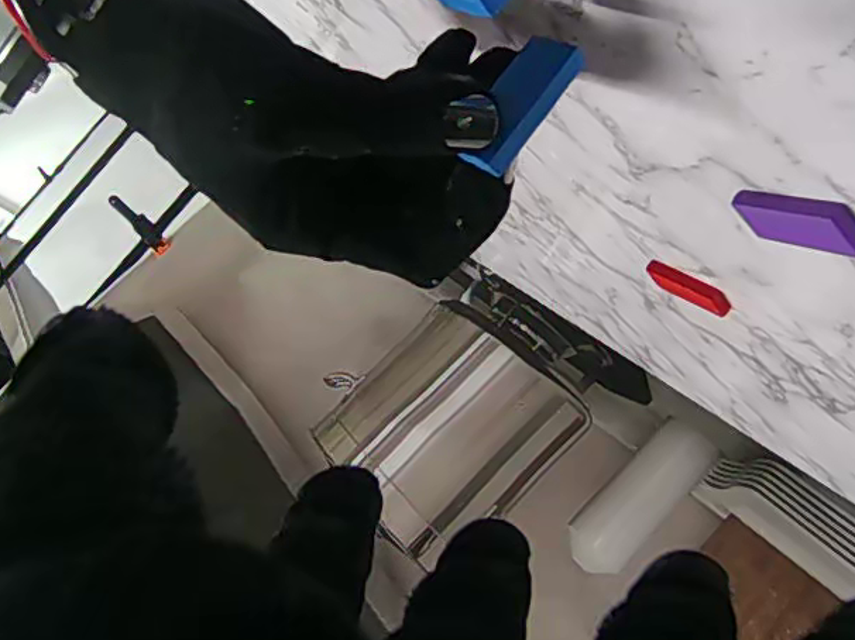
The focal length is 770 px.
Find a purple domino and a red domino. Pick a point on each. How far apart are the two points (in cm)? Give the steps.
Purple domino: at (797, 222), depth ≈ 25.0 cm
Red domino: at (697, 292), depth ≈ 39.3 cm
Offset across the image ≈ 4.0 cm
Depth offset = 39.3 − 25.0 = 14.3 cm
Distance = √(offset across the image² + depth offset²) = √(4.0² + 14.3²) = 14.8 cm
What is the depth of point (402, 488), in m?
0.838
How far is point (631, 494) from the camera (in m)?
0.707
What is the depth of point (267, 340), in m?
1.063
